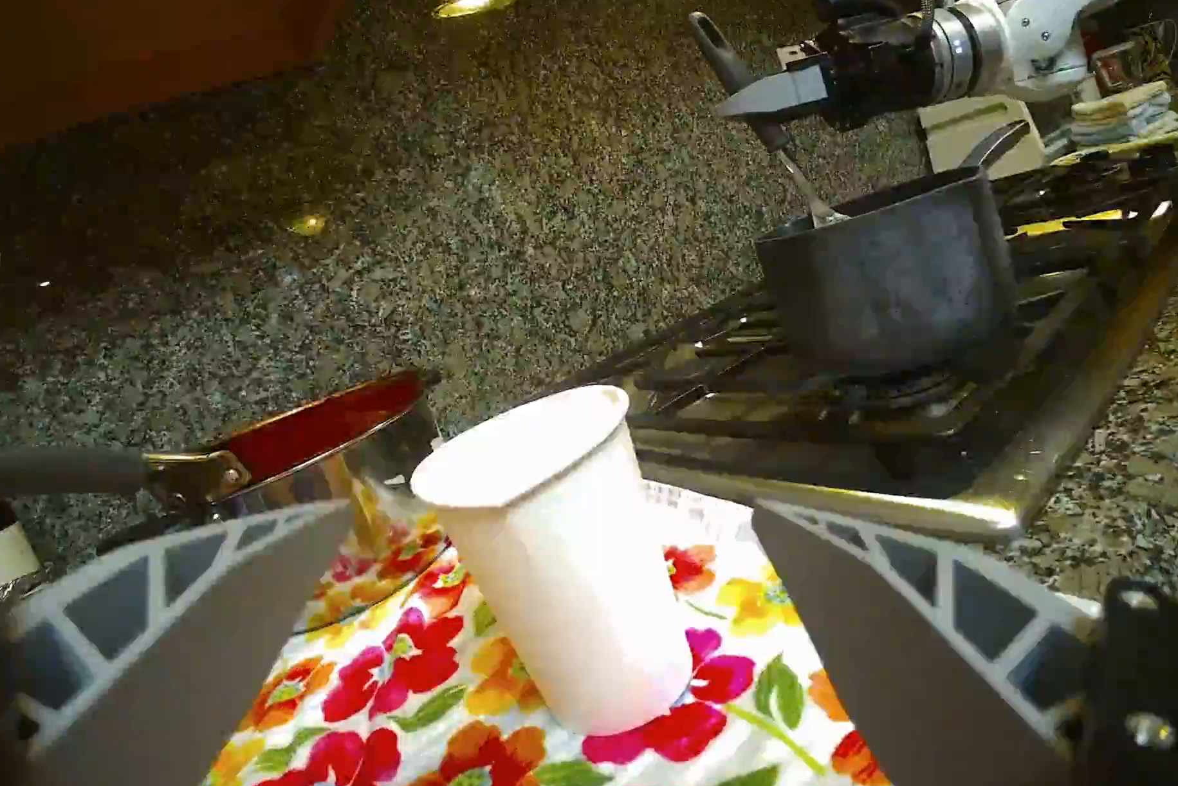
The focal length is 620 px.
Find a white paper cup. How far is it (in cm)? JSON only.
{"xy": [554, 555], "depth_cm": 18.9}
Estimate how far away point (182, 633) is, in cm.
7.1
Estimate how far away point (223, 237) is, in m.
0.61
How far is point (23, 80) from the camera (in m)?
0.44
